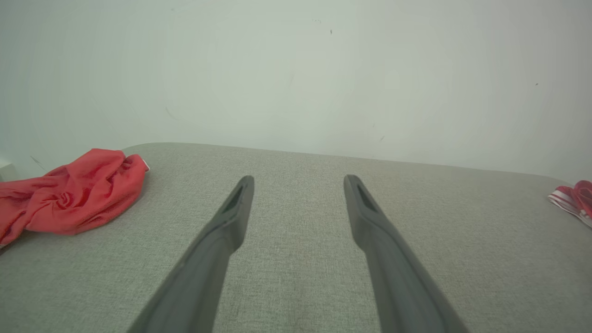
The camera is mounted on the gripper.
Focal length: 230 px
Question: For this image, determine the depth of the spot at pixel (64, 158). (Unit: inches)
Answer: 25.8 in

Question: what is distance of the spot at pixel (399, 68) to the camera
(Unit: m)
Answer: 0.549 m

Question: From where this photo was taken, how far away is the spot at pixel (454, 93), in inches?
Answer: 22.7 in

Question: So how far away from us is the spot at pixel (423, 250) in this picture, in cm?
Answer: 25.5 cm

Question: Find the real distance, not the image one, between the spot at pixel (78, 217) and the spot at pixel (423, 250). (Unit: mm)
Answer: 385 mm

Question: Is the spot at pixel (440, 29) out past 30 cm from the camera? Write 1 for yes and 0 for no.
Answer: 1

